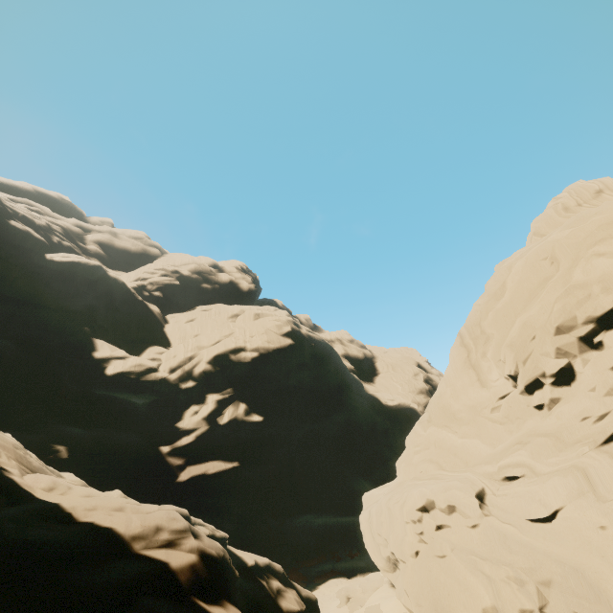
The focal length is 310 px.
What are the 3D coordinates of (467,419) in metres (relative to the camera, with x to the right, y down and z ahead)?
(11.16, 7.79, 21.20)

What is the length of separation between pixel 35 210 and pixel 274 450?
72332 mm

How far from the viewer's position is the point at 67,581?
223 inches

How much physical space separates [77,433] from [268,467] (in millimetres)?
22745

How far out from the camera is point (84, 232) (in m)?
72.8

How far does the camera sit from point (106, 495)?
29.3 feet

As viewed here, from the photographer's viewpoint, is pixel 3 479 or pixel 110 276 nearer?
pixel 3 479

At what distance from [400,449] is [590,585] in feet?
173

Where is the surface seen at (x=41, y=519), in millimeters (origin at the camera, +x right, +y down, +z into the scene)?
(-5772, 4644, 6680)

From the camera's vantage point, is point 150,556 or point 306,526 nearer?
point 150,556

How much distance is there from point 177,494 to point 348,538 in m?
24.7

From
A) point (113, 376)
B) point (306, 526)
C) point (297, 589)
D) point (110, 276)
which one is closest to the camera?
point (297, 589)

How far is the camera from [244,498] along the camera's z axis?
38.4 metres

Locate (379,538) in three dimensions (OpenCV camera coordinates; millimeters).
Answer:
(5032, 15950, 21047)

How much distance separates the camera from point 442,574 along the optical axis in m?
14.6

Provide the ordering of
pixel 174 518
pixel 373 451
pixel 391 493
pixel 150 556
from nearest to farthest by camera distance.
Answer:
pixel 150 556 < pixel 174 518 < pixel 391 493 < pixel 373 451

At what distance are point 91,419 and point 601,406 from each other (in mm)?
44826

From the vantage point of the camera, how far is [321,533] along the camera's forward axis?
139 ft

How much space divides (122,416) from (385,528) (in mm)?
33408

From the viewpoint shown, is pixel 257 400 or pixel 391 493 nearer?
pixel 391 493

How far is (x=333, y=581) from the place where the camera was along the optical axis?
34.5 meters

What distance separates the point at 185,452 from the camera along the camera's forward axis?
37.0 m

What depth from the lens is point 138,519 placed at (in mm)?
7570
